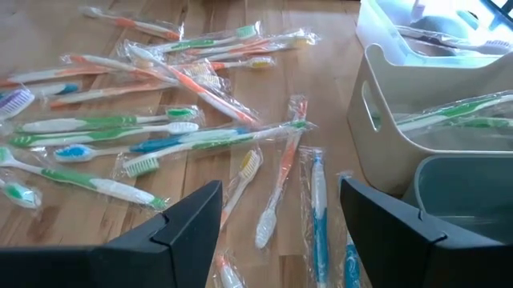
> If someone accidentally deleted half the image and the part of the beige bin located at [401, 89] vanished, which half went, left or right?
right
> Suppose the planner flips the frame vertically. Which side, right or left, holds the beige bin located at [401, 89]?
right
